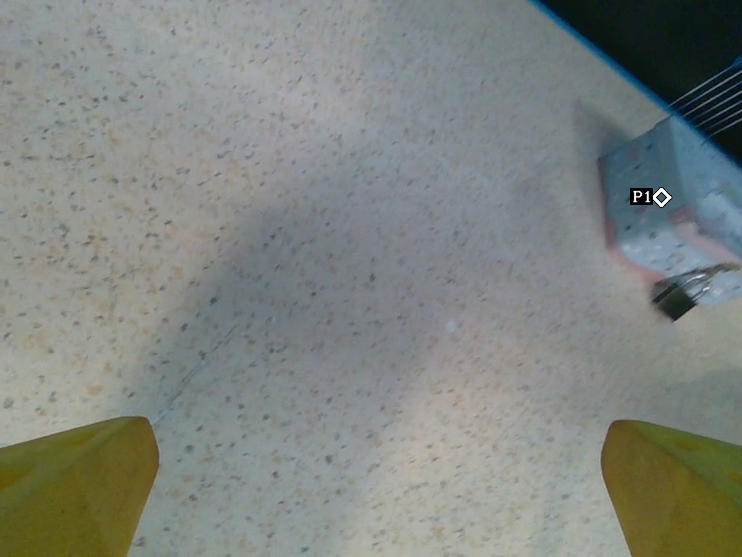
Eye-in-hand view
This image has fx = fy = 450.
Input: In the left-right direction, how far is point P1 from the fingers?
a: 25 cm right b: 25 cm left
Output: a
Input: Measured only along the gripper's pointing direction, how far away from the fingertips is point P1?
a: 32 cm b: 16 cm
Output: a
